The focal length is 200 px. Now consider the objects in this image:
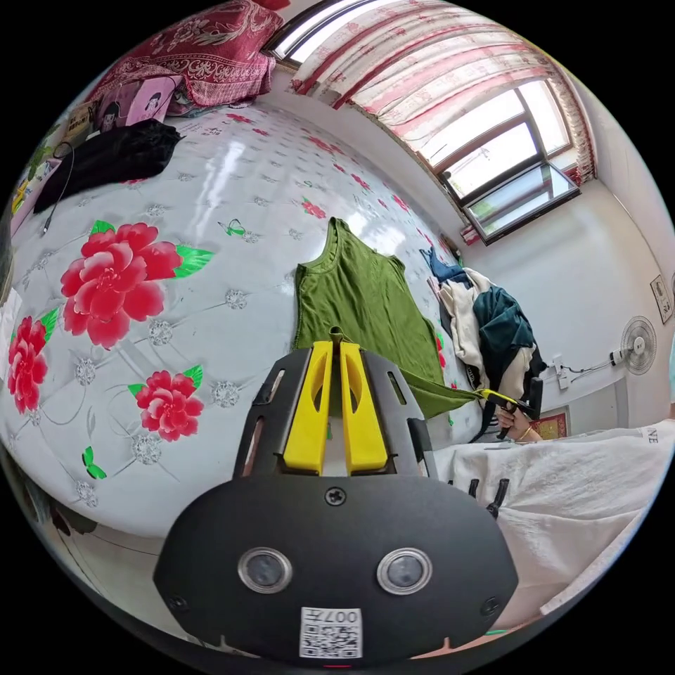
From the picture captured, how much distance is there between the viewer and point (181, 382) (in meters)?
0.184

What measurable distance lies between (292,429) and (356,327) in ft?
1.136

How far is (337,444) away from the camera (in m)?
0.282

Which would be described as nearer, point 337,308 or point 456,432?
point 337,308

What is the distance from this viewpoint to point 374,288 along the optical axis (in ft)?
1.681

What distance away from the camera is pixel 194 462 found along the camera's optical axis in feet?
0.521

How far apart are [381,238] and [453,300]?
466 mm

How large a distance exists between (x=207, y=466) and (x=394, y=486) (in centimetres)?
22.5

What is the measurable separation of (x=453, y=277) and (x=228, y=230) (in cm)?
108.0

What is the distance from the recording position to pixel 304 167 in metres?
0.574

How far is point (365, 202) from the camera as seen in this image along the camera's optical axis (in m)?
0.780

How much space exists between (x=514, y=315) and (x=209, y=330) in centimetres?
111.7

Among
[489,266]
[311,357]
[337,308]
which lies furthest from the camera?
[489,266]

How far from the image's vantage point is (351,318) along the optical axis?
406 mm

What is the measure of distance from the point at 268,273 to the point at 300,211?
255 mm

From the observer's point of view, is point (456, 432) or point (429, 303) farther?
point (429, 303)

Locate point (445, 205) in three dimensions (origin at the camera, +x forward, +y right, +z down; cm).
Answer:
(156.4, 106.8, -141.1)

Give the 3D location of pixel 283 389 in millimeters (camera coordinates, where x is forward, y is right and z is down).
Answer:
(86, -26, 20)

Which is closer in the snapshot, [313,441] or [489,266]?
[313,441]

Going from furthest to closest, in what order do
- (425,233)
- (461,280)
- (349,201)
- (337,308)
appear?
(425,233) → (461,280) → (349,201) → (337,308)

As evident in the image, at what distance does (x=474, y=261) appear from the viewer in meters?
1.912

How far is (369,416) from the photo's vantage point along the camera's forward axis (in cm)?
7.7

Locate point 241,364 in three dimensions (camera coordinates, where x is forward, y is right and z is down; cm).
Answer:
(24.1, -13.1, 2.7)
